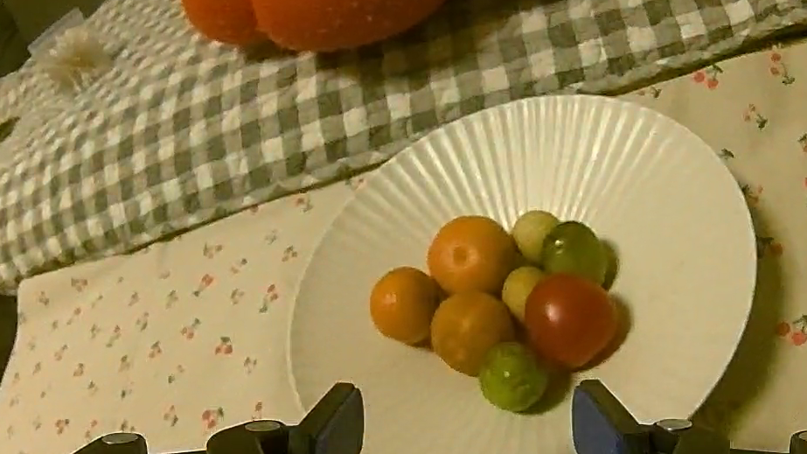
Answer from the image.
**Question:** To be placed on the white ribbed plate at (x=615, y=166), does the green tomato at (x=513, y=379) have to go down or up in the frame?
**Answer:** up

**Question:** Should the white ribbed plate at (x=615, y=166) be slid right or left to be centred horizontally, assuming the camera doesn't move?
**Answer:** left

**Question:** If the green fruit at (x=528, y=233) were slid to the red tomato at (x=572, y=316), which way would it move in the image, down or up?
**Answer:** down

**Question:** Would the red tomato at (x=572, y=316) have to shift to the right or to the left to be centred horizontally in the shot?
**Answer:** left

